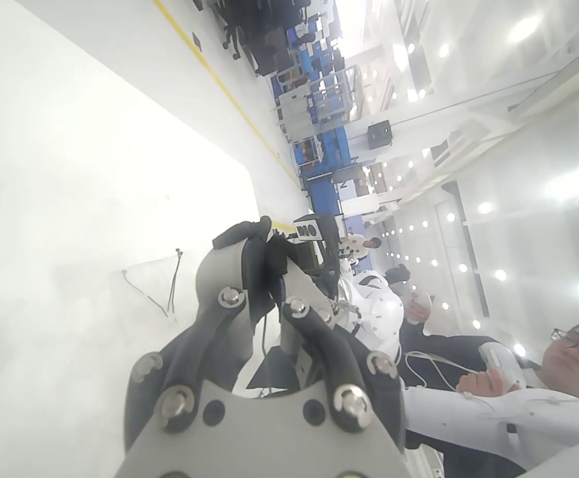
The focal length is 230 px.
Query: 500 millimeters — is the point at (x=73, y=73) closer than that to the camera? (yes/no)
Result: Yes
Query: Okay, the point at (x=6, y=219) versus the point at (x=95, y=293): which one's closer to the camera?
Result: The point at (x=6, y=219)
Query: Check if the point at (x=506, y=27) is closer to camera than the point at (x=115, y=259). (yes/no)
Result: No
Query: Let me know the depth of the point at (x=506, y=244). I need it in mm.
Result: 5171 millimeters
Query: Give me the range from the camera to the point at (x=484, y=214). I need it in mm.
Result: 5556 millimeters
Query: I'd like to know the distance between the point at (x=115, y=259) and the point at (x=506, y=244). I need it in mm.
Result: 6723 millimeters
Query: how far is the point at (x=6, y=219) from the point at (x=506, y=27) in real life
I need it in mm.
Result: 6748 millimeters
